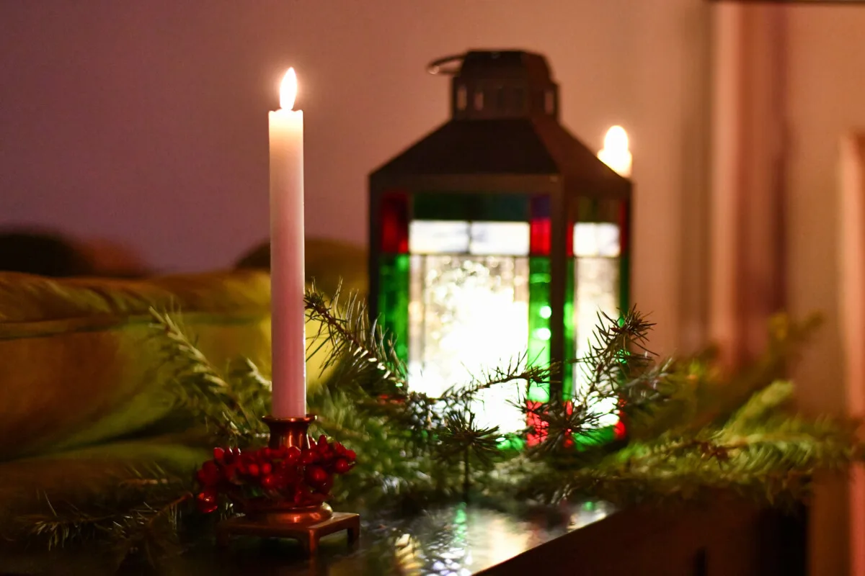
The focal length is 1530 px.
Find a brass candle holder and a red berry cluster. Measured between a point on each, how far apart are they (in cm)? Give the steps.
Brass candle holder: pixel (285, 511), depth ≈ 95.4 cm
Red berry cluster: pixel (273, 472), depth ≈ 94.2 cm
Offset in the image plane ≈ 2.6 cm
Depth offset = 95.4 - 94.2 = 1.2 cm
Distance = √(offset in the image plane² + depth offset²) = √(2.6² + 1.2²) = 2.9 cm
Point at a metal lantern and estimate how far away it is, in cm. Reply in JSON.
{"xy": [497, 235], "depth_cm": 113.3}
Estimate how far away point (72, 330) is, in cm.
104.5
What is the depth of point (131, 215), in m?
1.221
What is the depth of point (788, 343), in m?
1.430
